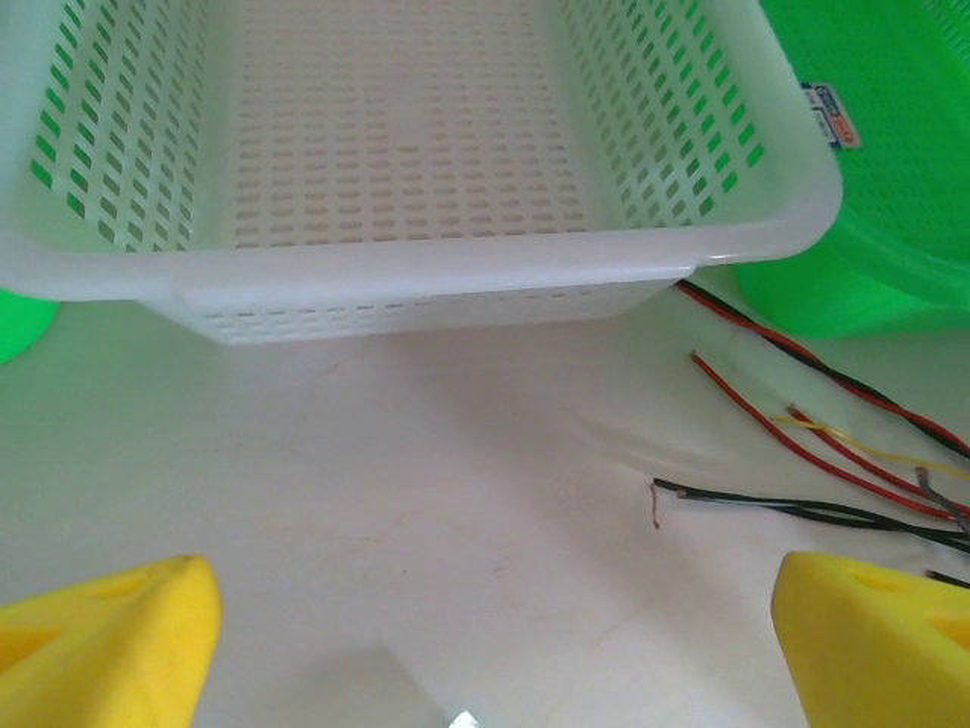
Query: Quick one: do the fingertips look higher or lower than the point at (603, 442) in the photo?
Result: Lower.
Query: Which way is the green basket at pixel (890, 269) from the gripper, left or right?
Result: Right.
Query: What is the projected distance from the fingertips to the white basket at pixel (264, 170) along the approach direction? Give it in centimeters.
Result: 23.5 centimeters.
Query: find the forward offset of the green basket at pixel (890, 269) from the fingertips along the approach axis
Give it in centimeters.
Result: 12.0 centimeters.
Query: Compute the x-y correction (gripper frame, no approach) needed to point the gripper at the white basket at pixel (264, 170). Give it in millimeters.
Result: Left 113 millimeters, then up 31 millimeters.
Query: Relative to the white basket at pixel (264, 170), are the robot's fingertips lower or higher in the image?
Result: Lower.
